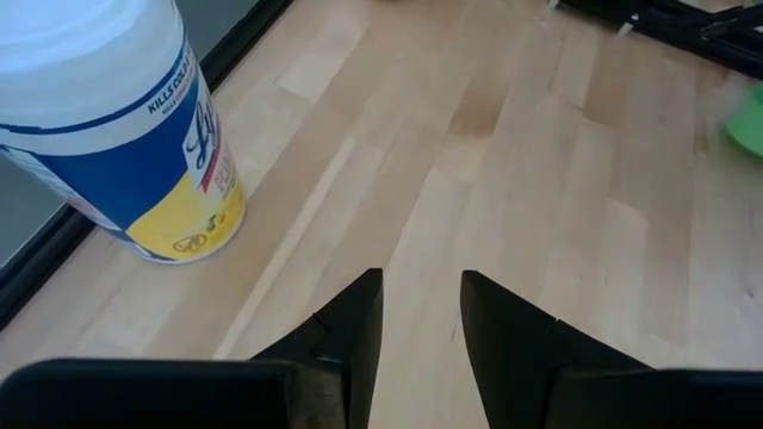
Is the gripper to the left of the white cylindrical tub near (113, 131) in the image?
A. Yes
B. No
B. No
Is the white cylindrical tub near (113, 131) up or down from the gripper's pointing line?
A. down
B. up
B. up
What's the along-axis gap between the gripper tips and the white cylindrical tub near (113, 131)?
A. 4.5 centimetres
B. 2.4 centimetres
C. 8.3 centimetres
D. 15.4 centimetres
C. 8.3 centimetres
